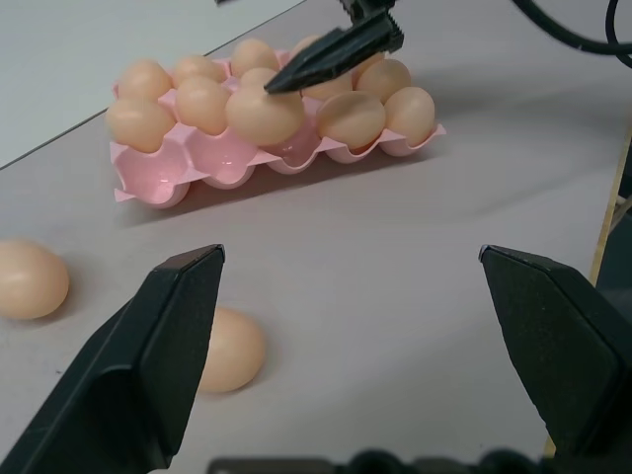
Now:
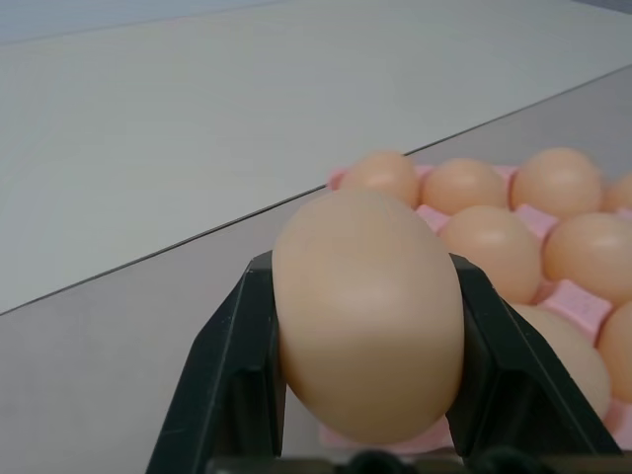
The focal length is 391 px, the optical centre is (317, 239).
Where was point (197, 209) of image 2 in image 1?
[18, 132]
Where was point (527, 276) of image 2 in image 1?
[215, 105]
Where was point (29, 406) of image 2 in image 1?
out of view
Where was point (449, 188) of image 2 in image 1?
[176, 71]
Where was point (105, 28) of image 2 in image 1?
out of view
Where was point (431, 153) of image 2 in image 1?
hidden
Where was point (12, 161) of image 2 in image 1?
out of view
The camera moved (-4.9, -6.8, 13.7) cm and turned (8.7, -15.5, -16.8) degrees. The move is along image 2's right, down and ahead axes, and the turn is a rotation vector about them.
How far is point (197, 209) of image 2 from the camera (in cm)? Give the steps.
Match in image 1: (18, 132)
Lens distortion: too large to triangulate
Depth by eye ~ 22.1 cm
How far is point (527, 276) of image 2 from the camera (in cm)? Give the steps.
Match in image 1: (215, 105)
Lens distortion: small
Corrected for the turn = (215, 105) rotated by (-8.7, 15.5, 16.8) degrees = (355, 163)
Disparity in x = 355 - 527 = -172 px
Pixels from centre = 355 - 317 = 38 px
Depth = (focal length * move right - pixels from centre * move ahead) / disparity = (391 * (-4.9) - 38 * 13.7) / (-172) = (-1915.9 - 520.6) / (-172) = -2436.5 / (-172) = 14.2 cm
